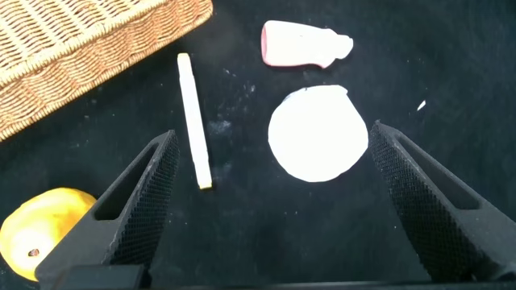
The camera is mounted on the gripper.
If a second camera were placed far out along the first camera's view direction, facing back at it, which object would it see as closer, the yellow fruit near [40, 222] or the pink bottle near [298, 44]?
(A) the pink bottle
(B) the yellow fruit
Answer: (A)
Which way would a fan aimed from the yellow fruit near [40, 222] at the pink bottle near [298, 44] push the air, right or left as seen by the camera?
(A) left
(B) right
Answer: (B)
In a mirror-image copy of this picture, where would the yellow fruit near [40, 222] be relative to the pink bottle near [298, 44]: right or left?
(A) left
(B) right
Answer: (B)
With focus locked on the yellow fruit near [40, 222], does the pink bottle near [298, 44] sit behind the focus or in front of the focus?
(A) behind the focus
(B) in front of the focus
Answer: (A)
